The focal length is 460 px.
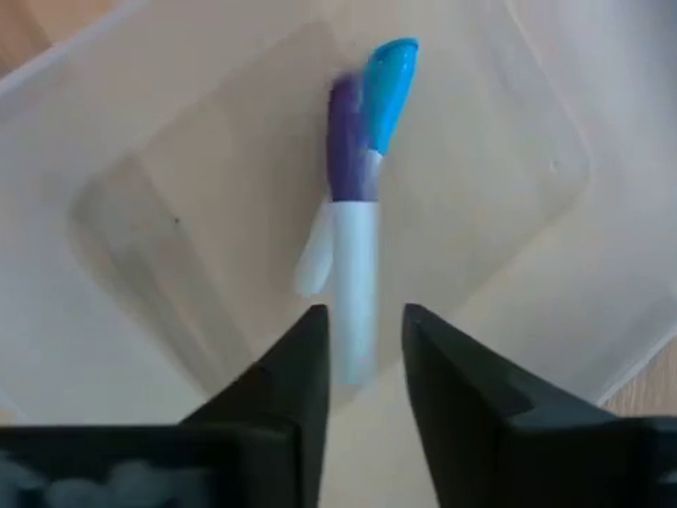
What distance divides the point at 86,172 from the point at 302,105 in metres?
0.07

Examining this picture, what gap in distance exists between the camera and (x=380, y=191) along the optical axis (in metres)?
0.16

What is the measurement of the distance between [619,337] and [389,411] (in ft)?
0.32

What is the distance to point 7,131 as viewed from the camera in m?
0.13

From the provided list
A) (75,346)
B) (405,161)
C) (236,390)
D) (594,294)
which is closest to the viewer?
(236,390)

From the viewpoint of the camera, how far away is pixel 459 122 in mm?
164

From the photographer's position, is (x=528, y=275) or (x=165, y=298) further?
(x=528, y=275)

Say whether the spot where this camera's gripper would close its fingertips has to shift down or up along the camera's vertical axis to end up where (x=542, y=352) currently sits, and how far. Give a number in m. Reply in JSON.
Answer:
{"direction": "down", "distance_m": 0.020}

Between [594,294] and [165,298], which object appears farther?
[594,294]

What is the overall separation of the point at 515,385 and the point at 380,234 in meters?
0.10

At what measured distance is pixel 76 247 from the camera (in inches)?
5.38

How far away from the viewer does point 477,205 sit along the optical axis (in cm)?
16.9

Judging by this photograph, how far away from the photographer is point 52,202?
13.4 cm

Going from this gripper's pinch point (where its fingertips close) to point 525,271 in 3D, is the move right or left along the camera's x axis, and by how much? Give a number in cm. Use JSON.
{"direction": "right", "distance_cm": 6.2}

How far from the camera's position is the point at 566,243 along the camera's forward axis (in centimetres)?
17.9

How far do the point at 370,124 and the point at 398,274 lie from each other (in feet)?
0.17

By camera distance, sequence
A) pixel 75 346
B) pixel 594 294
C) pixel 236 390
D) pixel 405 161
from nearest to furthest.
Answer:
pixel 236 390, pixel 75 346, pixel 405 161, pixel 594 294

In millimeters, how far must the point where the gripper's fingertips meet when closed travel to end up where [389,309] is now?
55

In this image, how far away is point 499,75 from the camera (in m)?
0.17

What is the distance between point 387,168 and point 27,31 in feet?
0.38

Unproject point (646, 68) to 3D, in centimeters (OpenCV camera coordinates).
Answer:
(12.2, -7.3, 18.2)

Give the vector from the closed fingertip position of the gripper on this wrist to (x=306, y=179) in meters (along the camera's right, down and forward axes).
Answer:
(-0.019, -0.043, 0.043)

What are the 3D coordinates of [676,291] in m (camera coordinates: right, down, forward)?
(0.142, 0.016, 0.193)

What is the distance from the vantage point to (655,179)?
187mm

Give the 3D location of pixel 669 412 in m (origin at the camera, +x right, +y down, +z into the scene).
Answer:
(0.115, 0.055, 0.159)

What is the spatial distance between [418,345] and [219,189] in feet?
0.27
